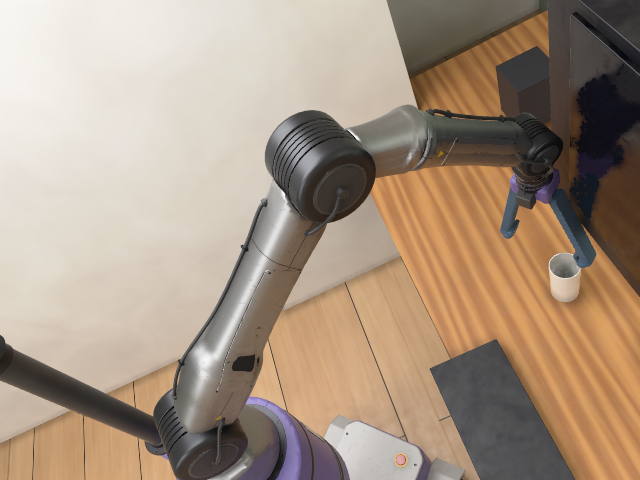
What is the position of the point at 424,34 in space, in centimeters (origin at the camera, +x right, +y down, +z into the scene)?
(55.3, -108.7, 297.1)

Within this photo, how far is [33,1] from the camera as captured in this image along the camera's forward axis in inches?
51.56

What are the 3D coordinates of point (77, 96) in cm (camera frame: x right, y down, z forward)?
(-65.5, -38.8, 151.7)

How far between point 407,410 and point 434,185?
0.928 meters

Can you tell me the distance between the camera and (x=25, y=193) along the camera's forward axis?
1.704m

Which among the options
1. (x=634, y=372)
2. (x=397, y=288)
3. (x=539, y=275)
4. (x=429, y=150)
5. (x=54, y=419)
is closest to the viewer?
(x=429, y=150)

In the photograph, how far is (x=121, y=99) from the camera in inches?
61.46

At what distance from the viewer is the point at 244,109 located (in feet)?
5.586

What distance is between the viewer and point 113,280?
2109 millimetres

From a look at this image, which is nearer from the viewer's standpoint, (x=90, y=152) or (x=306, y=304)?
(x=90, y=152)

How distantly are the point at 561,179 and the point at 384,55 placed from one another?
2.480ft

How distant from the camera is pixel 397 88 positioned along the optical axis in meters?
1.810

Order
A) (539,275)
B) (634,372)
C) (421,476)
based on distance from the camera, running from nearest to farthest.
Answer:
(634,372) → (539,275) → (421,476)

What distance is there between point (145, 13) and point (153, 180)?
22.02 inches

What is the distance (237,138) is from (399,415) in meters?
1.207

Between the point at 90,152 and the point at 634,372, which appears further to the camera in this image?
the point at 90,152

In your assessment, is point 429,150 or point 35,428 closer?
point 429,150

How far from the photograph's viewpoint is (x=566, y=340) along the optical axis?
1349mm

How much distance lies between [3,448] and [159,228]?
5.344ft

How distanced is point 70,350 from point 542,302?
1.888m

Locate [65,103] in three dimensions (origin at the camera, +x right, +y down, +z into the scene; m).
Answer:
(-0.690, -0.370, 1.523)

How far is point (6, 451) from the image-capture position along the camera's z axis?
8.928 feet

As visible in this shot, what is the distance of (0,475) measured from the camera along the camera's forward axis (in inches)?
104.66
